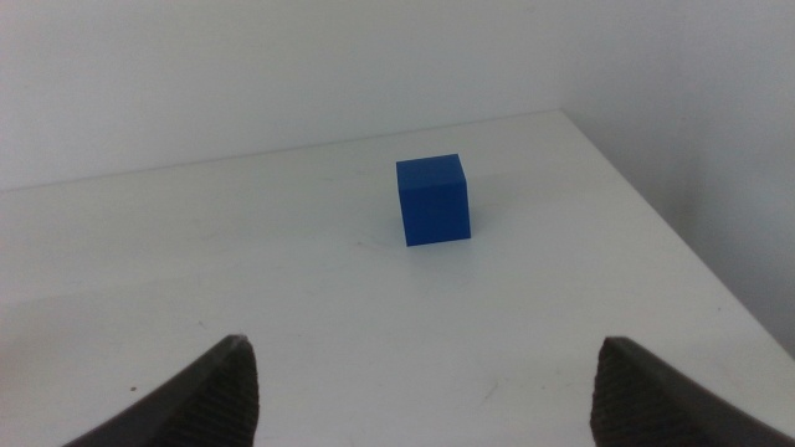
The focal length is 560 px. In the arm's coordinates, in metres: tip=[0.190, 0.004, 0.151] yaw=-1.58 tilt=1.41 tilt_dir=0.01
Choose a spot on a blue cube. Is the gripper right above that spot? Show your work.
Blue cube: at (431, 180)
Spot straight below the gripper: below the image
Offset right in the image ≈ 0.007 m
Offset up in the image ≈ 0.289 m
Image right, in the arm's axes = (cos(yaw), sin(yaw)) = (cos(-1.58), sin(-1.58)) = (-0.009, -1.000)
Image up, in the arm's axes = (-sin(yaw), cos(yaw)) = (1.000, -0.009)
Move = offset right × image right + offset up × image up = 0.007 × (-0.009, -1.000) + 0.289 × (1.000, -0.009) = (0.289, -0.010) m
Goal = tip + move = (0.190, 0.004) + (0.289, -0.010) = (0.479, -0.006) m
Distance to move = √(0.289² + (-0.010)²) = 0.289 m
Lined up (within 0.02 m)? 0.289 ≥ 0.02, so no
